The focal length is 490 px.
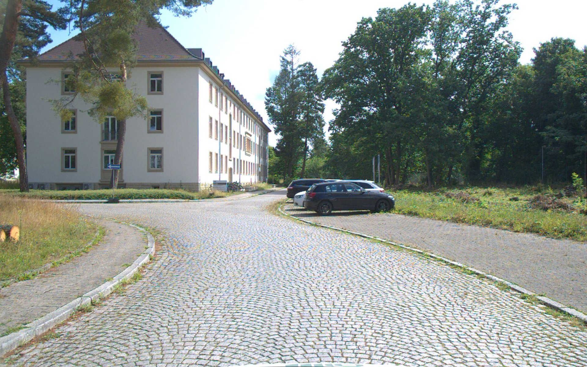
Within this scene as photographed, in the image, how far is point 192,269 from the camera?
8.59m

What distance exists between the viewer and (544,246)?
11.5 meters

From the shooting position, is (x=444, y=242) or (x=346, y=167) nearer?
(x=444, y=242)

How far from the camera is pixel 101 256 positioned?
31.2 ft

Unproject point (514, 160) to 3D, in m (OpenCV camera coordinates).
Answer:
(29.48, -2.61, 67.40)

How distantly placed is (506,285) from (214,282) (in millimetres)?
4462

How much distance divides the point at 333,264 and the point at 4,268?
5223 millimetres

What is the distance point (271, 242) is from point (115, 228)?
5.60m

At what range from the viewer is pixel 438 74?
71.2 meters

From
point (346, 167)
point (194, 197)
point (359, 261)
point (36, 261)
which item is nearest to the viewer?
point (36, 261)

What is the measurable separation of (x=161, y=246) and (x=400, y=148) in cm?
5877

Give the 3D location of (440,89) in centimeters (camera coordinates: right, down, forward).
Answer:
(1821, -1112, 6338)

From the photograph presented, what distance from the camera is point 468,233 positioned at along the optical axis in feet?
47.5

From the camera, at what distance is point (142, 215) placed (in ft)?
70.9

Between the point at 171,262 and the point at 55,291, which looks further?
the point at 171,262

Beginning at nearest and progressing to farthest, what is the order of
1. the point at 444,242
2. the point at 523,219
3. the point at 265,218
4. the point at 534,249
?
the point at 534,249
the point at 444,242
the point at 523,219
the point at 265,218

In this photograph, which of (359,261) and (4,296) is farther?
(359,261)

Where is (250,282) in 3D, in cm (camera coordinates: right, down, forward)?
(-72, 146, 744)

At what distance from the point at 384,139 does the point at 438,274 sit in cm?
5877

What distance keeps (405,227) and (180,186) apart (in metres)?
33.9

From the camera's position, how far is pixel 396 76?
231 feet

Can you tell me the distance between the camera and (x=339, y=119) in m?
73.3

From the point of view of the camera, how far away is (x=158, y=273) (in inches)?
330
